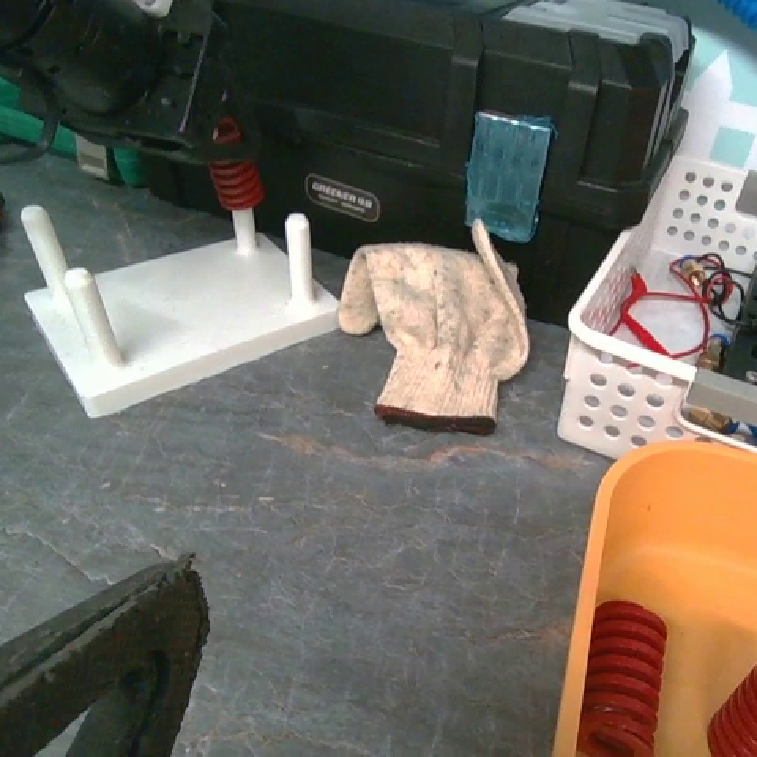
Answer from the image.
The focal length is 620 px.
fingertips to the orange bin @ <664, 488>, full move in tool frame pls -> 8.2 cm right / 9.3 cm down / 15.0 cm forward
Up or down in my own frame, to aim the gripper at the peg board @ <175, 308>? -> Down
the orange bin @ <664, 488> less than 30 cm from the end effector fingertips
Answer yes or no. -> Yes
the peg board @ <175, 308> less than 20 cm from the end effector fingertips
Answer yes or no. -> No
